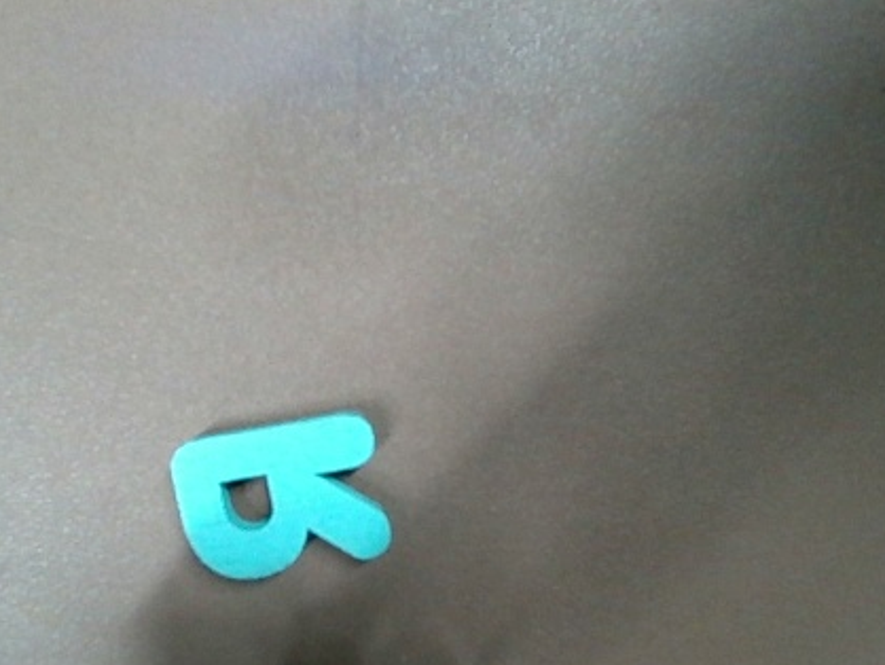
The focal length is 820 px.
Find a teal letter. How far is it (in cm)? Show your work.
Position in the image: (297, 454)
Endpoints: (181, 516), (350, 487)
Size in pixels = √((350 − 181)² + (516 − 487)²) = 171 px
Actual size ≈ 2.8 cm
Depth = focal length × actual size / size in pixels = 820 × 2.8 / 171 = 13.4 cm
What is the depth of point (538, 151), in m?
0.140
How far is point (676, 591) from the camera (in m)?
0.155
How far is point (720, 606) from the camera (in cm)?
15.6
